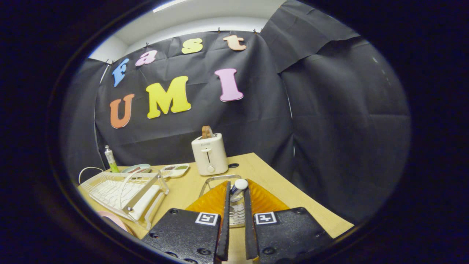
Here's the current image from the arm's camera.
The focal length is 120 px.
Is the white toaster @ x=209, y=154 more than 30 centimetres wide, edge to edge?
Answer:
No.
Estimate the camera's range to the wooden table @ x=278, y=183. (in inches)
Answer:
Approximately 12.6 inches.
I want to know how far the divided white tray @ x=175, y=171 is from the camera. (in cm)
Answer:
The camera is 50.4 centimetres from the divided white tray @ x=175, y=171.
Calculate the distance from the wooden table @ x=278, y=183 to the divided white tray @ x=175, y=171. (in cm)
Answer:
It's about 47.4 centimetres.
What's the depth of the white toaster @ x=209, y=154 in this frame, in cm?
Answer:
It's about 42.4 centimetres away.
